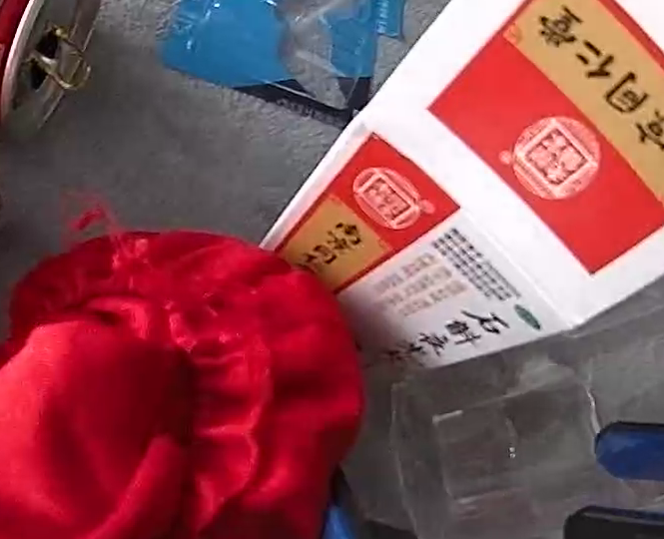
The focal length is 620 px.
Work out how far the spot at x=598, y=130 is from the camera's viewpoint. Report lengths in mm.
Answer: about 73 mm
Is the spot at x=18, y=424 less than 100 mm from the camera?
Answer: yes
If I'm looking through this camera, how far away is the spot at x=497, y=462? Report lengths in mm.
Answer: about 178 mm
How far does the camera sit from the spot at x=586, y=149? Report lengths in mm.
Answer: about 76 mm
Tell me the distance from the viewpoint to the spot at x=128, y=415. Report lengths in mm.
Answer: about 85 mm
From the camera, how far is the spot at x=321, y=435? Report lengths in mm.
Answer: about 100 mm
